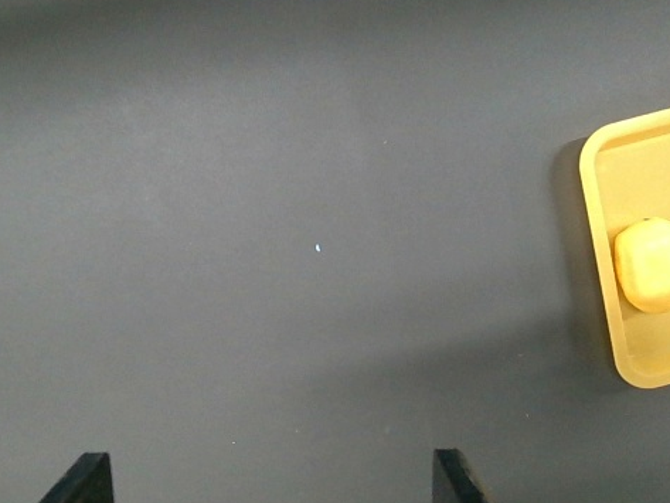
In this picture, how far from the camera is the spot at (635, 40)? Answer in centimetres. Around 55.5 centimetres.
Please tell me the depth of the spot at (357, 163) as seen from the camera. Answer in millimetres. Its depth is about 547 millimetres.
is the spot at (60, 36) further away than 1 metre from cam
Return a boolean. False
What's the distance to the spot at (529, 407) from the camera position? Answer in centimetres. 57.7 centimetres.
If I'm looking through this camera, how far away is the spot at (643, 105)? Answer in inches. Estimated at 22.1 inches.
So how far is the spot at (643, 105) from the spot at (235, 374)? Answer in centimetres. I'd say 48.8 centimetres.
